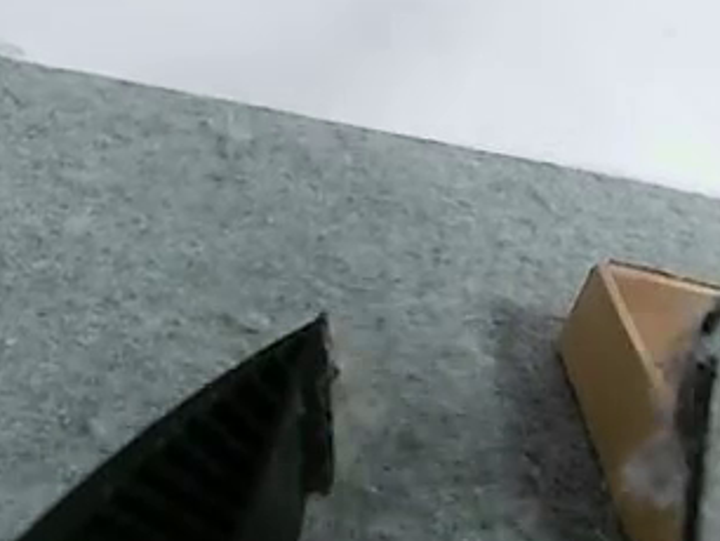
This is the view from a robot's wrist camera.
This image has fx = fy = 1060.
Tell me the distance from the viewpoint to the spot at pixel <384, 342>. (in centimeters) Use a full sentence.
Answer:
The spot at pixel <384, 342> lies at roughly 37.3cm from the camera.
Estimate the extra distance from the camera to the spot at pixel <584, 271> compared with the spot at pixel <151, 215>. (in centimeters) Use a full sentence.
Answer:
How much farther the spot at pixel <584, 271> is than the spot at pixel <151, 215> from the camera: 8.0cm.
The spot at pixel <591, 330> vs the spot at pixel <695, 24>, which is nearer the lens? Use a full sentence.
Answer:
Of the spot at pixel <591, 330> and the spot at pixel <695, 24>, the camera is closer to the spot at pixel <591, 330>.
